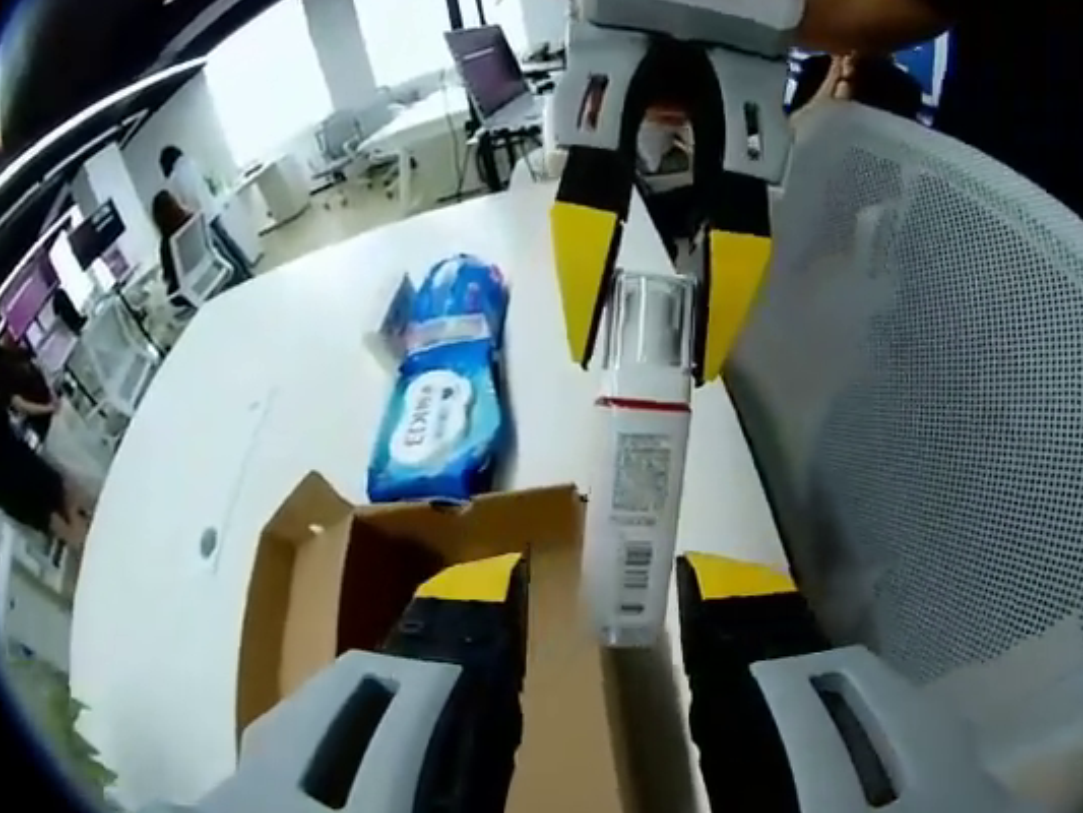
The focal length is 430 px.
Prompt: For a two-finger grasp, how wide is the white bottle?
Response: About 2.5 cm

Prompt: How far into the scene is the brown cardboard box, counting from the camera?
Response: About 20.8 cm

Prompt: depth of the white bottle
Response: About 12.1 cm

